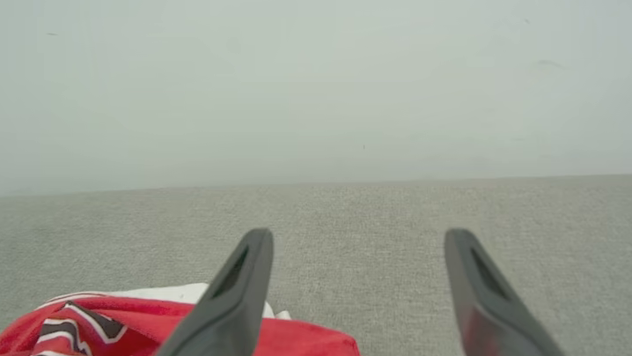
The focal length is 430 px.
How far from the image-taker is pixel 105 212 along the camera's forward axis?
461 mm

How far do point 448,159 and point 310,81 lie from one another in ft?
0.71

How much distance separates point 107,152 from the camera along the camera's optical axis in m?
0.70

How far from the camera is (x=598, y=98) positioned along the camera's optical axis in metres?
0.52

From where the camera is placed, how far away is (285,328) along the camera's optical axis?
199 mm

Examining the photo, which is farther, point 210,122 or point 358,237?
point 210,122

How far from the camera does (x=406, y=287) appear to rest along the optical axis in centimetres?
28.6

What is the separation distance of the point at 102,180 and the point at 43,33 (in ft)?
0.74

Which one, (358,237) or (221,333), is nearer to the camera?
(221,333)

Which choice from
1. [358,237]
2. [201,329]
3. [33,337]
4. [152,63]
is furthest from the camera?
[152,63]

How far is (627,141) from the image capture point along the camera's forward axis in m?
0.53

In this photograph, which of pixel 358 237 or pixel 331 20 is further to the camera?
pixel 331 20

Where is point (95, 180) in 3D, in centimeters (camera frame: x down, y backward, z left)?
(0.5, -72.6, 35.8)

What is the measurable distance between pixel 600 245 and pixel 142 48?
584 mm

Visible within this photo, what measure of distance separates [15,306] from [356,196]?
0.29 meters

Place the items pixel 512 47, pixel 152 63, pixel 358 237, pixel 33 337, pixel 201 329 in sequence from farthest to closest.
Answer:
pixel 152 63 → pixel 512 47 → pixel 358 237 → pixel 33 337 → pixel 201 329

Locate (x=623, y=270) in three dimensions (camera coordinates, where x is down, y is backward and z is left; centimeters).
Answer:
(6.3, -27.3, -21.3)

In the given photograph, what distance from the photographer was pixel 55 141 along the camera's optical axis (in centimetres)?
70.6

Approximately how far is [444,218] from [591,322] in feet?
0.47

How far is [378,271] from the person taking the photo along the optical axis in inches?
12.00

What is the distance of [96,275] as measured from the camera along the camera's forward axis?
1.158 feet

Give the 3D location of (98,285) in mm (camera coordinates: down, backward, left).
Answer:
(84, -339, 170)

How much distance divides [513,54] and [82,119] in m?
0.61
